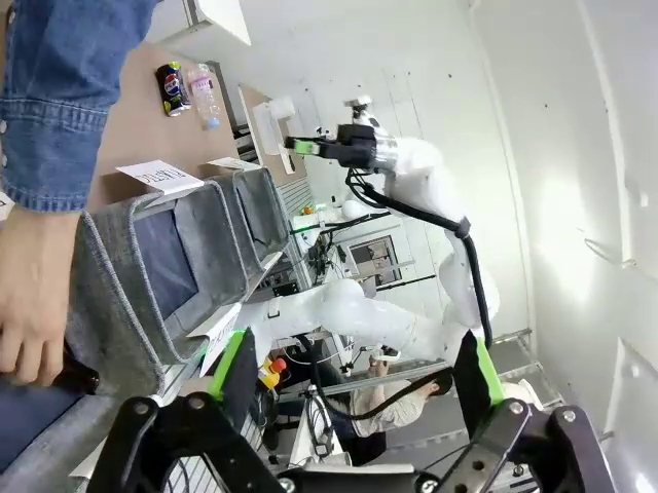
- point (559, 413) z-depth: 8.3 cm
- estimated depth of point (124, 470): 6.8 cm
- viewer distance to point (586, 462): 6.7 cm
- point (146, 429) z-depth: 8.1 cm
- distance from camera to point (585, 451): 7.0 cm
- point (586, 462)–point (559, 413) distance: 1.8 cm
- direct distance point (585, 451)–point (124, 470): 11.2 cm
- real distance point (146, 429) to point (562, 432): 10.8 cm
